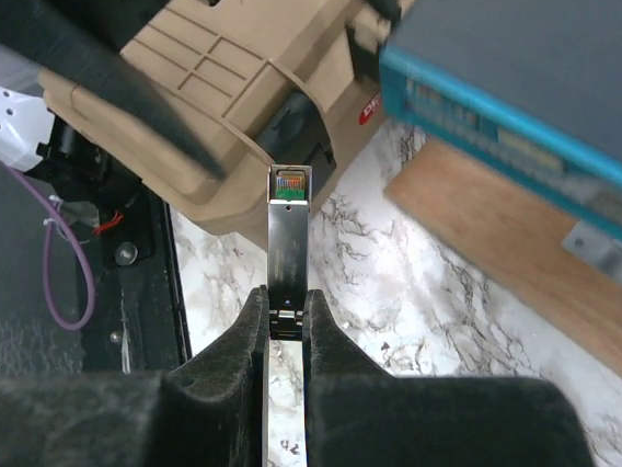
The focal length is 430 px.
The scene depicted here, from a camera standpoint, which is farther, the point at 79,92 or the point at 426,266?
the point at 426,266

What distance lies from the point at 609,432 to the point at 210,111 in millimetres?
424

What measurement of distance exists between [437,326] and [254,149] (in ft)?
0.847

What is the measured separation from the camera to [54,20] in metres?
0.132

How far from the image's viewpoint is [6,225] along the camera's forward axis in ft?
1.966

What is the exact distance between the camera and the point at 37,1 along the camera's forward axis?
0.129m

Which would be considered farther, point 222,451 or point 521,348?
point 521,348

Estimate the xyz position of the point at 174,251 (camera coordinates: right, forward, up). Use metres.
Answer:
(-0.168, 0.529, -0.022)

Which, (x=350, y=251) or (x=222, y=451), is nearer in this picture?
(x=222, y=451)

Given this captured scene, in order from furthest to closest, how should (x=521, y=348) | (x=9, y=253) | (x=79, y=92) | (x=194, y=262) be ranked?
1. (x=9, y=253)
2. (x=194, y=262)
3. (x=521, y=348)
4. (x=79, y=92)

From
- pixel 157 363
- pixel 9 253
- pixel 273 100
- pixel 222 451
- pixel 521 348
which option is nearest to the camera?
pixel 222 451

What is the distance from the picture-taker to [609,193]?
0.426 ft

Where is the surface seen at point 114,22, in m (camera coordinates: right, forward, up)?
(-0.081, 0.176, 0.087)

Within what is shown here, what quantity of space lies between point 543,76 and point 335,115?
8.26 inches

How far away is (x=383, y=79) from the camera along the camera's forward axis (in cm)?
16.5

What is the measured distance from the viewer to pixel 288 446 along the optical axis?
42.4 centimetres

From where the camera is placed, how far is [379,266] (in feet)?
1.508

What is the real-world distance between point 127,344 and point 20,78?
1.550 feet

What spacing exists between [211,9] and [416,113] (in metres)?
0.234

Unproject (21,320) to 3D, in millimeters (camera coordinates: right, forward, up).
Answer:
(-371, 543, -112)

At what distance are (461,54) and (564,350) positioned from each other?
0.349 metres

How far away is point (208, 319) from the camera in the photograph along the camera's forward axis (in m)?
0.487

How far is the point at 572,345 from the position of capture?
0.393m
